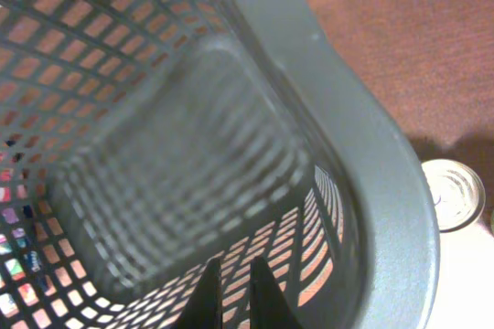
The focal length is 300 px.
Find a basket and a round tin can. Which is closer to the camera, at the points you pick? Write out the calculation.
Basket: pixel (177, 141), depth ≈ 41.2 cm
Round tin can: pixel (457, 190), depth ≈ 29.0 cm
Comparison: 29.0 < 41.2
Closer: round tin can
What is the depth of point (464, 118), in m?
0.311
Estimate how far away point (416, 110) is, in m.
0.324
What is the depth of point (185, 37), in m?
0.369
